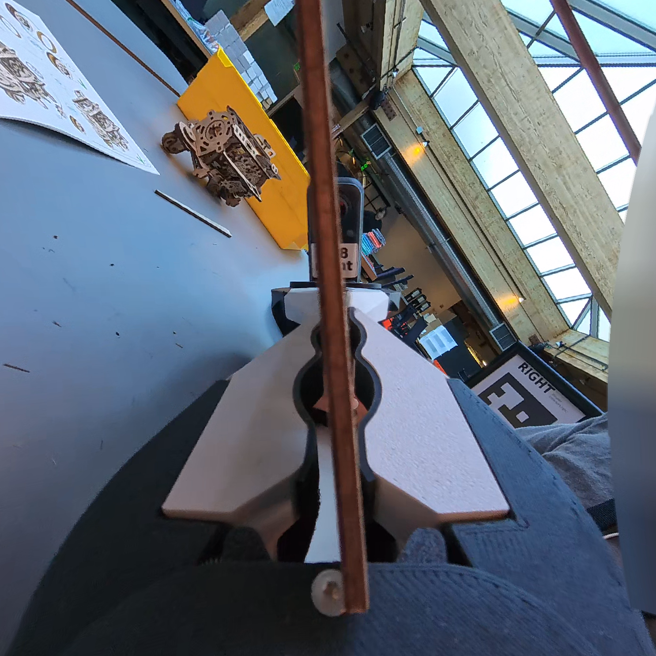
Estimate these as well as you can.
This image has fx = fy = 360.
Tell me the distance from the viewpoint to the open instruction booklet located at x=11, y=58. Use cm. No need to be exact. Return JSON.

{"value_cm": 22}

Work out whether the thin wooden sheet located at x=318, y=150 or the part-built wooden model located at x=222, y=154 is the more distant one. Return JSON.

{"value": "part-built wooden model"}

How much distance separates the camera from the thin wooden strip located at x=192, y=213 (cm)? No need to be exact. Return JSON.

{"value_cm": 33}

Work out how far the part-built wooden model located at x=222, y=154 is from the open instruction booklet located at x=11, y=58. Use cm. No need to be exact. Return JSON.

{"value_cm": 18}

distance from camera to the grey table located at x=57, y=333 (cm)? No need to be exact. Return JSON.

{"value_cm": 14}

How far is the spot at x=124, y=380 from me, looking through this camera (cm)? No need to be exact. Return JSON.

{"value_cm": 15}

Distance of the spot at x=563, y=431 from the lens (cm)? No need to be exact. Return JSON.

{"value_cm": 35}

